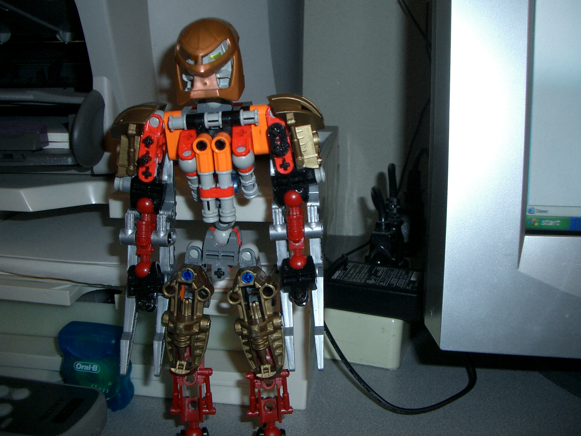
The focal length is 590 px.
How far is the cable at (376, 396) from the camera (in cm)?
45.5
